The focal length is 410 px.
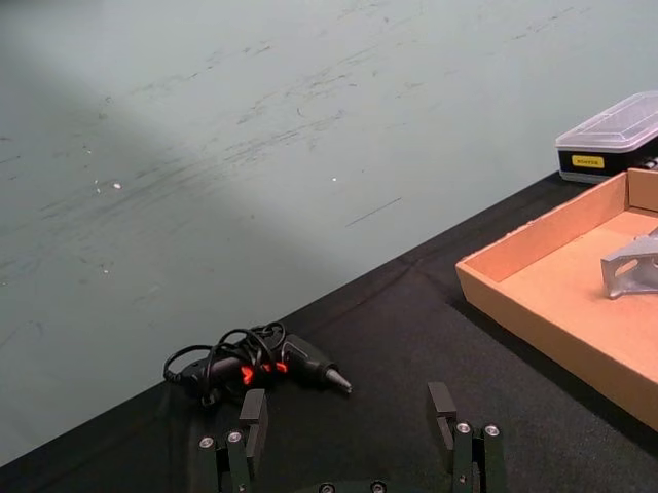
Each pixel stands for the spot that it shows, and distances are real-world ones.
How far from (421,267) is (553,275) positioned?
0.420ft

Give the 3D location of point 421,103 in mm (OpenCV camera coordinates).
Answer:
(159, -241, 710)

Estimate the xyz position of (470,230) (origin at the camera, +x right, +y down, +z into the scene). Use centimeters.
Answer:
(15.8, -1.1, 45.9)

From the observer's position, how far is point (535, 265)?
362 millimetres

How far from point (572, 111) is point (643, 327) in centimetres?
69.6

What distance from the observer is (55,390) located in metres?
0.660

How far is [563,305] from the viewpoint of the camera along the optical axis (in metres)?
0.306

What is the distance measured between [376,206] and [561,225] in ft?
1.311

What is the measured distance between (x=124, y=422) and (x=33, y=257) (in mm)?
362

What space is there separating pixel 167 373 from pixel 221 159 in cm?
37.9

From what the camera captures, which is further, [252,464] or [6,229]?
[6,229]

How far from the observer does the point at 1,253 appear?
1.906 feet

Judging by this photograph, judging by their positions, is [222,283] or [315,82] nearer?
[315,82]

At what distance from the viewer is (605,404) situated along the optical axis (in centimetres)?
23.2

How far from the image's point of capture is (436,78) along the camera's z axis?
70.5 centimetres

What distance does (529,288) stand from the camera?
1.108ft

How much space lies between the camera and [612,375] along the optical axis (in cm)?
22.1

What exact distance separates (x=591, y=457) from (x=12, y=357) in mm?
760

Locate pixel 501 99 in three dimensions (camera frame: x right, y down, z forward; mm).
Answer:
(320, -266, 756)

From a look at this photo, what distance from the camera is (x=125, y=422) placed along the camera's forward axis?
375 mm

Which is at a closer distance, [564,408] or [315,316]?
[564,408]

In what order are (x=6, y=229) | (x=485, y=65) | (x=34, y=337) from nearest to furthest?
(x=6, y=229)
(x=34, y=337)
(x=485, y=65)

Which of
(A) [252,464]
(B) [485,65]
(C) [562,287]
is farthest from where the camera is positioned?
(B) [485,65]
